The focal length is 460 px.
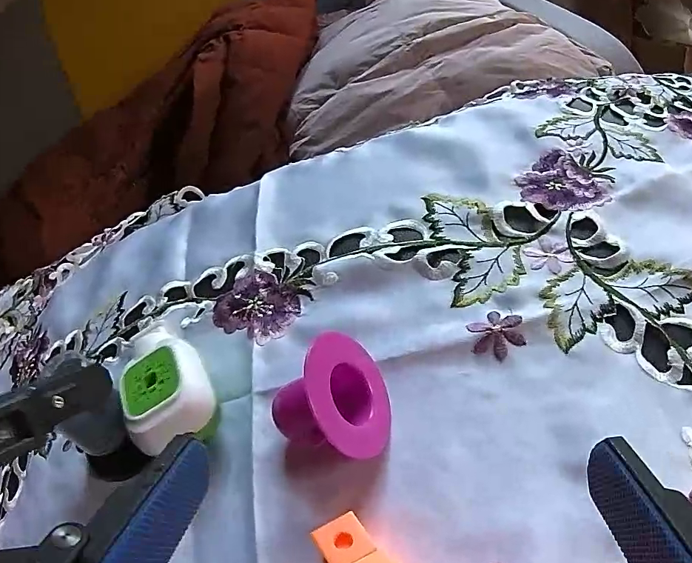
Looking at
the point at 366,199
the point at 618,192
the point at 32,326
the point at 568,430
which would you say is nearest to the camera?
the point at 568,430

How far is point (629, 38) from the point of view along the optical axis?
608 millimetres

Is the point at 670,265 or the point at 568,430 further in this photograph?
the point at 670,265

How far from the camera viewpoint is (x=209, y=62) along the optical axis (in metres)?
0.509

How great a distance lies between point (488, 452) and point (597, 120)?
26.7cm

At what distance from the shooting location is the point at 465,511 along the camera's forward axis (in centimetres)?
16.3

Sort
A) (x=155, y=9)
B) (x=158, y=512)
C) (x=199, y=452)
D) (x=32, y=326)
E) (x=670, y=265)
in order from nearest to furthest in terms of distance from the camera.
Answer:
(x=158, y=512)
(x=199, y=452)
(x=670, y=265)
(x=32, y=326)
(x=155, y=9)

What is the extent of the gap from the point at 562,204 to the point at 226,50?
461 millimetres

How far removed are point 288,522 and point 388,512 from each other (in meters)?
0.046

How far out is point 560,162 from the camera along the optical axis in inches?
10.81

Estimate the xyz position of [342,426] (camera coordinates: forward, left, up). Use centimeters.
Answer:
(17.5, 0.2, -5.7)

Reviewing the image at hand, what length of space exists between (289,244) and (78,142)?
599 millimetres

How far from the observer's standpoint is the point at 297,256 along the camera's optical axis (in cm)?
28.9

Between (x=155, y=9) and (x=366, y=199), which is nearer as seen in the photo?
(x=366, y=199)

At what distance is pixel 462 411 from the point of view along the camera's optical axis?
0.635 ft

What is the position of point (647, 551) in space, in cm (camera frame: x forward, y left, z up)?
(6.5, -6.0, -5.5)

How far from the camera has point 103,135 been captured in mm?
634

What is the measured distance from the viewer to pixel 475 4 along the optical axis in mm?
447

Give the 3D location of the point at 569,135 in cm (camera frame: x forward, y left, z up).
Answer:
(29.0, -15.9, 10.8)

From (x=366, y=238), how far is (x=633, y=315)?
162 millimetres

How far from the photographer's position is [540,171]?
0.906 feet

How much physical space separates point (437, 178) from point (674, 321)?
0.177m

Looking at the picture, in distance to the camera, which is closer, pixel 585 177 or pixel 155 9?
pixel 585 177
